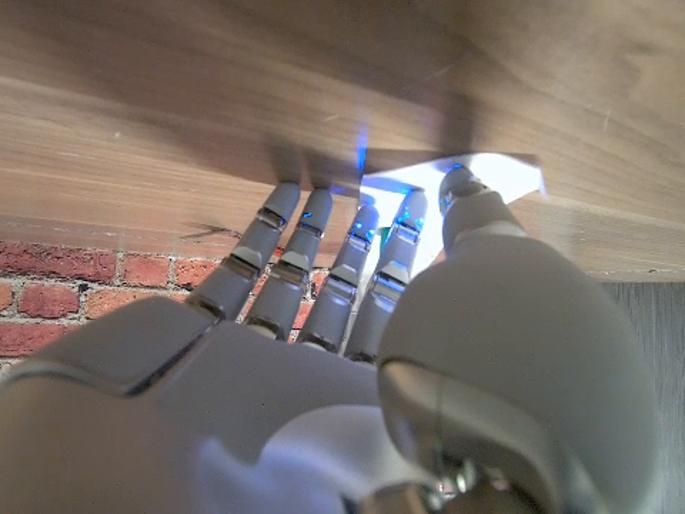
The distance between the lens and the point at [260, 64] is 0.085 m.
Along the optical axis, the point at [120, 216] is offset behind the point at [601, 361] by 0.245 m.
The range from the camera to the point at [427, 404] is 0.048 m.
